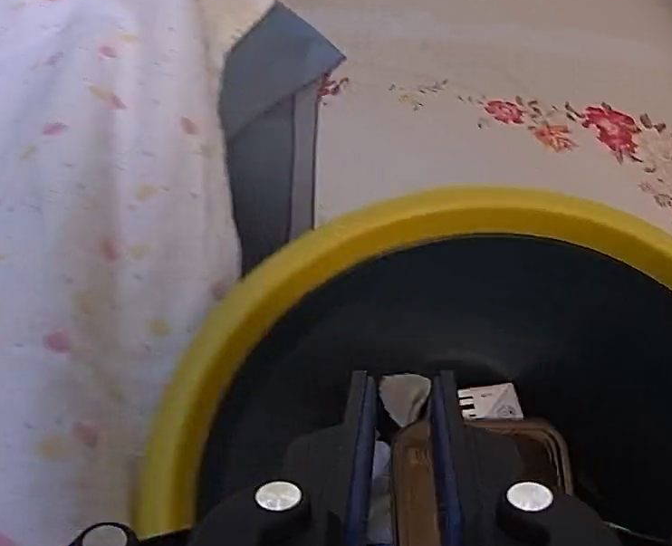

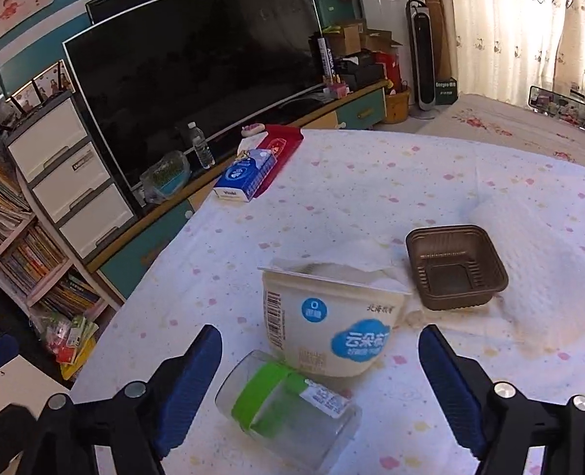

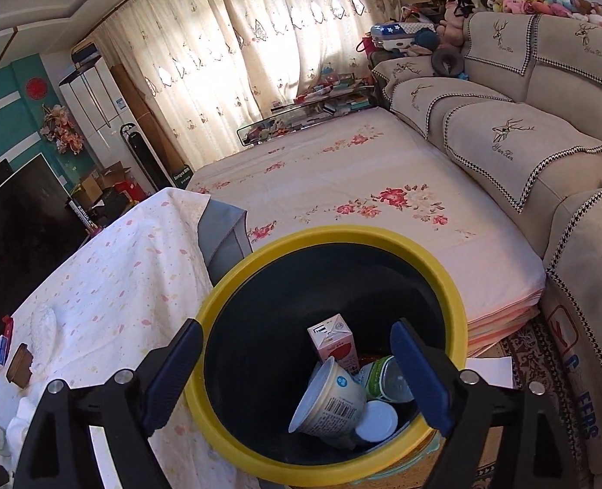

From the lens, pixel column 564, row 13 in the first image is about 122.2 cm away.
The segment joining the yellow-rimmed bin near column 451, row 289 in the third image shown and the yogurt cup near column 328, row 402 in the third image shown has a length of 14.1 cm.
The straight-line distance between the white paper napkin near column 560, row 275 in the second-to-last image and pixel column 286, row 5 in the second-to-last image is 192.3 cm.
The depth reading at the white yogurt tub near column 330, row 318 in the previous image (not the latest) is 13.9 cm.
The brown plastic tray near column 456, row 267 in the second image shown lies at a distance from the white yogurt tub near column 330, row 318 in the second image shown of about 13.5 cm.
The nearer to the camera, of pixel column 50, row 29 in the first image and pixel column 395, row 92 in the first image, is pixel column 50, row 29 in the first image.
